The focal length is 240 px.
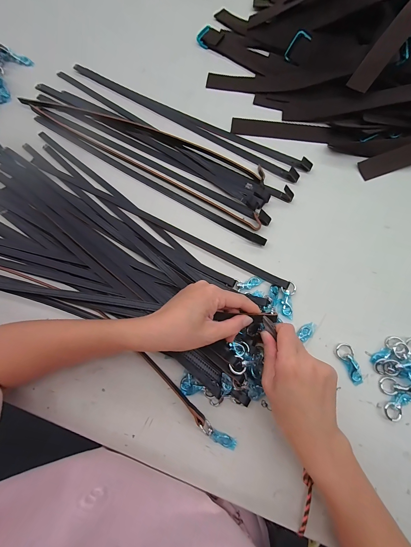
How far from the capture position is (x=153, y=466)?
30.0cm

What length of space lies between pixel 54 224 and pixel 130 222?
11.6 cm

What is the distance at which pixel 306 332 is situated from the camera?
13.48 inches

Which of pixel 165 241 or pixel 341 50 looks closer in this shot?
pixel 165 241

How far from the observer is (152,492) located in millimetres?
264

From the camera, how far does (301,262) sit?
0.372m

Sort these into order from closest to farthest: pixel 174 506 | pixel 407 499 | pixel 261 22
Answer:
1. pixel 174 506
2. pixel 407 499
3. pixel 261 22

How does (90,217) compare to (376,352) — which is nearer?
(376,352)

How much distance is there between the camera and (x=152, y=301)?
32.6 cm

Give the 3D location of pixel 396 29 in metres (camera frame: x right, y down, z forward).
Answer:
(0.294, -0.375, 0.367)

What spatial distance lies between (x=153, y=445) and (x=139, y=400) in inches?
2.23

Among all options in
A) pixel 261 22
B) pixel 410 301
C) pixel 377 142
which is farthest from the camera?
pixel 261 22

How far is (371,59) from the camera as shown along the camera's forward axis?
0.386 metres

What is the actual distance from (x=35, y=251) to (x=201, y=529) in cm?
41.4

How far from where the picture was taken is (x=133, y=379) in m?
0.328

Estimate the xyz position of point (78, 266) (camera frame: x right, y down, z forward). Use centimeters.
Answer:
(-19.0, -1.1, 35.8)

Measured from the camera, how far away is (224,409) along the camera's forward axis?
0.318 metres

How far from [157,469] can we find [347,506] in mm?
211

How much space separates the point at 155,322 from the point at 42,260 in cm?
23.5

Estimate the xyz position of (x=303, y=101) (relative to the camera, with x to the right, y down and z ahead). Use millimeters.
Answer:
(178, -314, 435)

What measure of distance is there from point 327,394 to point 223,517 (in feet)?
0.601

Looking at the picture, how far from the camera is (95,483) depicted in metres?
0.240

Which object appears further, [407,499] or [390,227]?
[390,227]
